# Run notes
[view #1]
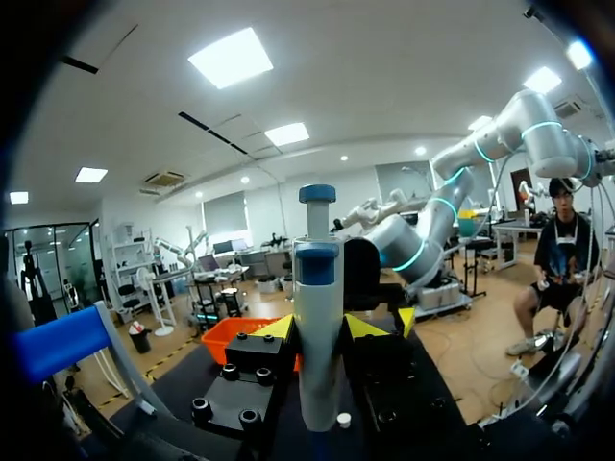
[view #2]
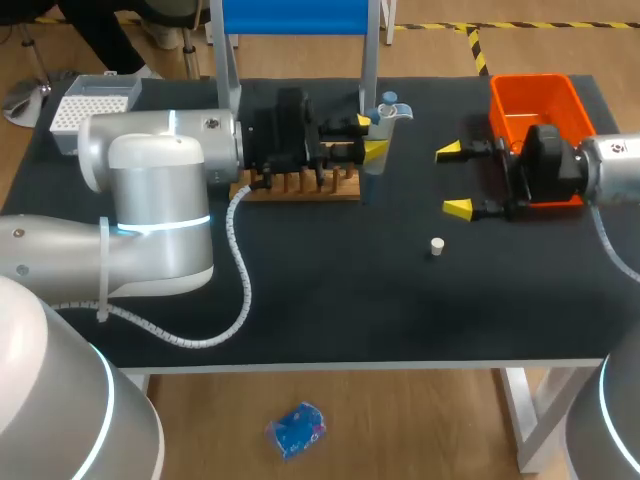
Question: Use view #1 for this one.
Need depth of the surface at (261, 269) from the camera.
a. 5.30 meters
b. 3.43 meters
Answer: a.

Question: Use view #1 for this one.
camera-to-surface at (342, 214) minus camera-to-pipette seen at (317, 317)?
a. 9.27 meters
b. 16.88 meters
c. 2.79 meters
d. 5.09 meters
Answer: d.

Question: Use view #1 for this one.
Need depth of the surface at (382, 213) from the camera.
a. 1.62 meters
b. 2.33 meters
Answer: a.

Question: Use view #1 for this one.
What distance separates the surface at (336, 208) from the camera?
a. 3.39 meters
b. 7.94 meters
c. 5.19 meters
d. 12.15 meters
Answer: c.

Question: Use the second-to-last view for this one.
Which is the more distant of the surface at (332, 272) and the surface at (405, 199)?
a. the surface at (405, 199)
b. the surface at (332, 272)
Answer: a.

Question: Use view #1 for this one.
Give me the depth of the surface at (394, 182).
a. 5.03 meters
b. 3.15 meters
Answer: a.

